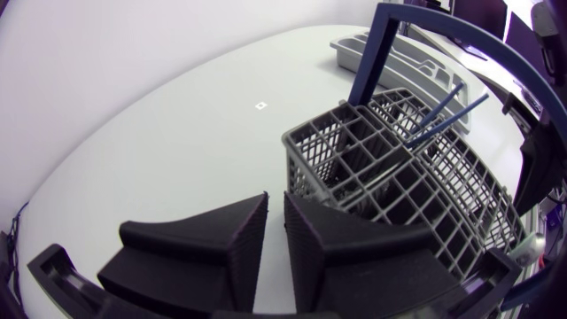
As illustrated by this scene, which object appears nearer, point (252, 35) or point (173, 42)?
point (173, 42)

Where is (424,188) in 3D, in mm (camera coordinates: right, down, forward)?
(100, 29, 105)

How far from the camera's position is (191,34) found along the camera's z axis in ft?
1.395

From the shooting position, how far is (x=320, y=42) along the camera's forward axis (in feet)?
1.784

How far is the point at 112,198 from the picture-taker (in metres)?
0.231

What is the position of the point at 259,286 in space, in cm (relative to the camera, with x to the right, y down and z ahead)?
(-1.6, 14.3, 16.5)

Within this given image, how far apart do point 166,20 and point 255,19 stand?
0.919 feet

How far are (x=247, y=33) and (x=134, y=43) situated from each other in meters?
0.337

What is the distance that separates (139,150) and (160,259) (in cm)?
33.4

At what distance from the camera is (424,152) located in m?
0.118

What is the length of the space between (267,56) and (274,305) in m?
0.507

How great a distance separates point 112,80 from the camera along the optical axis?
1.090 feet

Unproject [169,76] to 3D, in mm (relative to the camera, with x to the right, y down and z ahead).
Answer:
(-273, -176, 449)

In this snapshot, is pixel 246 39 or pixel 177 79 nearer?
pixel 177 79

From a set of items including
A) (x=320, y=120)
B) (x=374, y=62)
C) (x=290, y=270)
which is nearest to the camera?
(x=374, y=62)

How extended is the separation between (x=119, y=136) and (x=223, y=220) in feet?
1.315

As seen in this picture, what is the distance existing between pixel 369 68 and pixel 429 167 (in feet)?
0.266

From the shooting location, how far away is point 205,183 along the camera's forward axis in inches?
9.80

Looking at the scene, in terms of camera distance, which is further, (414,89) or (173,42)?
(173,42)

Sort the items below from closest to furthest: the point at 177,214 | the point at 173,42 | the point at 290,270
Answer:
the point at 290,270 → the point at 177,214 → the point at 173,42

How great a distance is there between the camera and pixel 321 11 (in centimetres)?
69.5

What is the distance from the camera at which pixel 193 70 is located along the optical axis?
46.2cm

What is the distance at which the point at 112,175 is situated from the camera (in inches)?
10.23
